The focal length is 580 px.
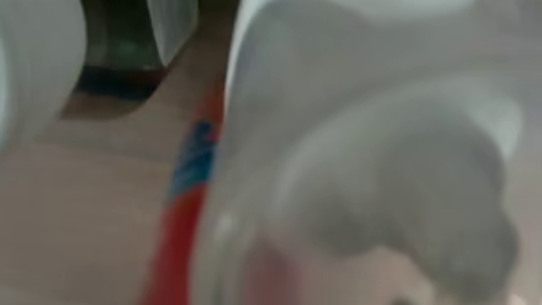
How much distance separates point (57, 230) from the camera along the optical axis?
19.8 centimetres

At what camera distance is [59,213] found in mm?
196

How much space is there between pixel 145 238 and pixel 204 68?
0.211ft

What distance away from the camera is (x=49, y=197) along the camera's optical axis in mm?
193

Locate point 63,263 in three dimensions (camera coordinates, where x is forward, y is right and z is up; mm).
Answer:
(203, -74, -39)

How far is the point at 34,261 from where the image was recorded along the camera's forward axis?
203 millimetres

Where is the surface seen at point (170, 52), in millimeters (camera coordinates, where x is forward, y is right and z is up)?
(119, -21, 21)

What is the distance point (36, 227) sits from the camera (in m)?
0.198

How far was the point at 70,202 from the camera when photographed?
194mm

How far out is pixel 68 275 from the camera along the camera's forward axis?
20.5 centimetres

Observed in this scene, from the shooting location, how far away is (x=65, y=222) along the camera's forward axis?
0.646 feet

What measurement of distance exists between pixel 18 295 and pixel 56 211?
4.0 cm

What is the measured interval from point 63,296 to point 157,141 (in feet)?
0.240

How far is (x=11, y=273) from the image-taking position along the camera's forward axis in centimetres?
20.5

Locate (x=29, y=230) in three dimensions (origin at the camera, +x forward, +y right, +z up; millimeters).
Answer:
(198, -85, -28)
